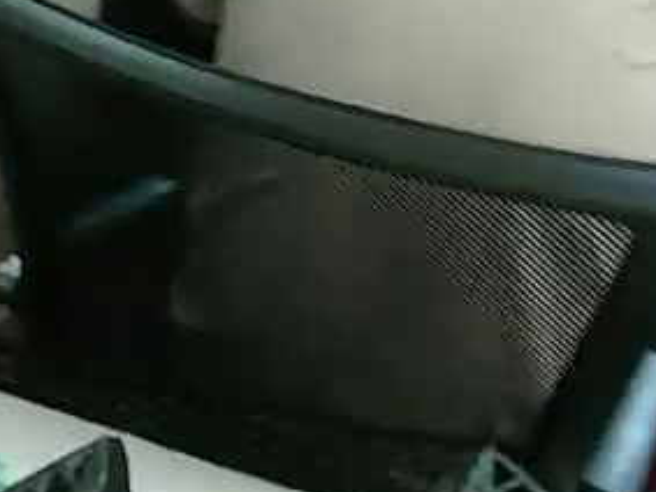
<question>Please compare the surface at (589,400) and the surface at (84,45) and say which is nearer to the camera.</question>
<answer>the surface at (84,45)</answer>
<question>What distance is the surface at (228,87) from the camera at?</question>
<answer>0.542 m</answer>
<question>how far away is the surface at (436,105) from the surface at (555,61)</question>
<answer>0.082 m</answer>
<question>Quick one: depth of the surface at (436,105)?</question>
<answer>0.760 m</answer>
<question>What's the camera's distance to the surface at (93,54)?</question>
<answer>0.538 m</answer>
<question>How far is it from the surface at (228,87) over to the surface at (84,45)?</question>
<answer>0.078 m</answer>
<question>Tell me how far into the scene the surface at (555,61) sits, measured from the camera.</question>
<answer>0.748 m</answer>
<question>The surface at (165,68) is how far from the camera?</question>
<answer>0.540 m</answer>
